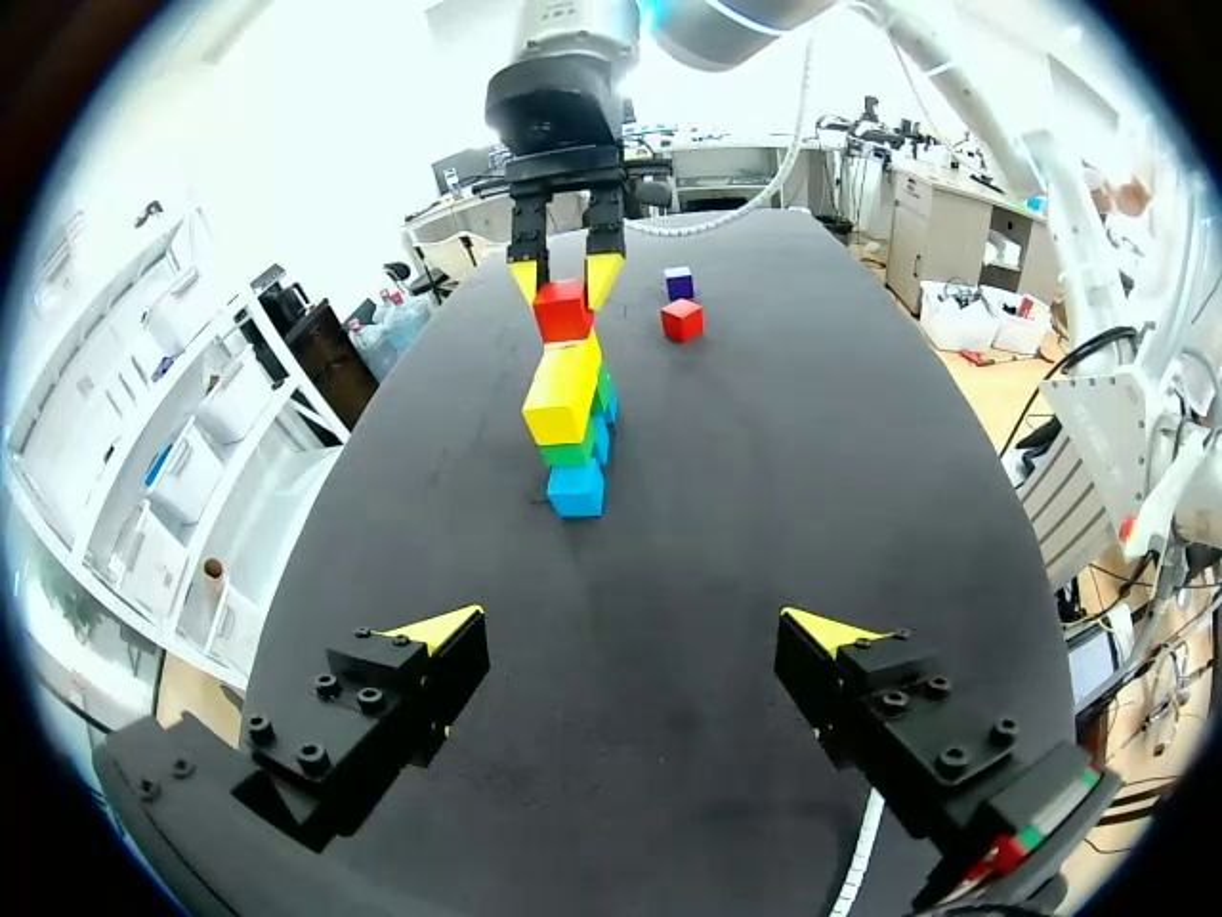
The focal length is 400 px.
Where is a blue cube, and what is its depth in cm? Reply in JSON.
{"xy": [575, 486], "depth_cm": 25.9}
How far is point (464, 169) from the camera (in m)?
2.219
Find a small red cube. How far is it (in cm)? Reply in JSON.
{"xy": [680, 316], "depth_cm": 37.1}
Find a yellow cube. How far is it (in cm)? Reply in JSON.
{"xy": [566, 377], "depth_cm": 23.7}
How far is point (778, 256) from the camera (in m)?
0.501
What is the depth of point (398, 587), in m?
0.265
